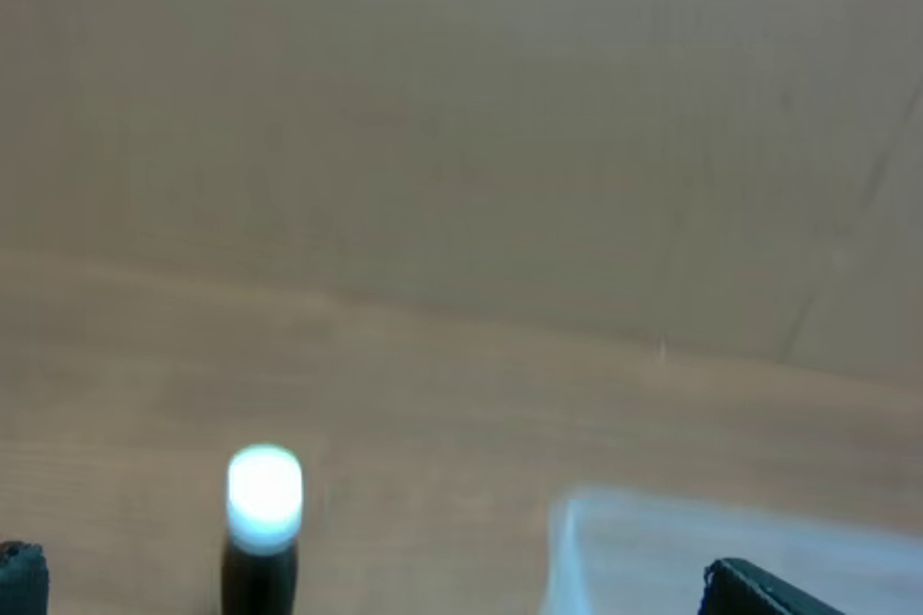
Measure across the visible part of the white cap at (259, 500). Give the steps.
Real size ≈ 2.8 cm
Edges: (228, 500), (302, 500)
Apparent size = 302 - 228 = 74 px
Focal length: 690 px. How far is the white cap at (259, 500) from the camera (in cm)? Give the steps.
Depth = focal length × real size / apparent size = 690 × 2.8 / 74 = 26.1 cm
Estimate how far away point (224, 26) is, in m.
0.54
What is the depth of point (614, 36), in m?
0.53
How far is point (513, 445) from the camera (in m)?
0.49
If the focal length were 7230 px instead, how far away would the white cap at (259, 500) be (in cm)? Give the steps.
Depth = focal length × real size / apparent size = 7230 × 2.8 / 74 = 273.6 cm
